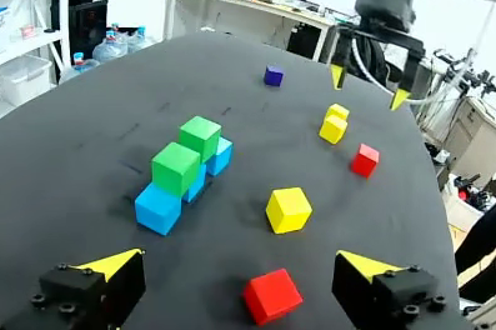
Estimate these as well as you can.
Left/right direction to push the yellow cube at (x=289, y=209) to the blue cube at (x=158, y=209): left.
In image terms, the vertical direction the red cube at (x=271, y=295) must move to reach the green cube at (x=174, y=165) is up.
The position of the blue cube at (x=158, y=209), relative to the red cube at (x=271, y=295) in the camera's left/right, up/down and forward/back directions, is 8.9 cm left, 5.5 cm up and 3.9 cm forward.
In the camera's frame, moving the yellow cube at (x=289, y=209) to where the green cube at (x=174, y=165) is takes 9.7 cm left, 4.0 cm up and 2.6 cm back.
